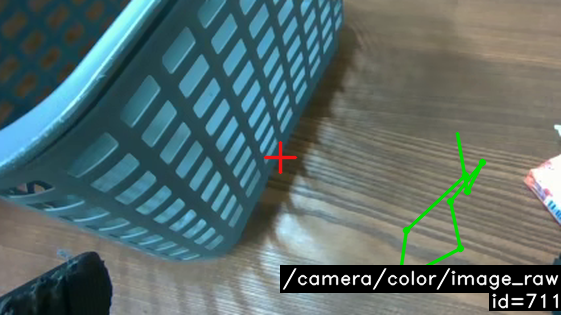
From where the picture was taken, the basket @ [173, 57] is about 23 centimeters away.
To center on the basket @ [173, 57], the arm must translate left.
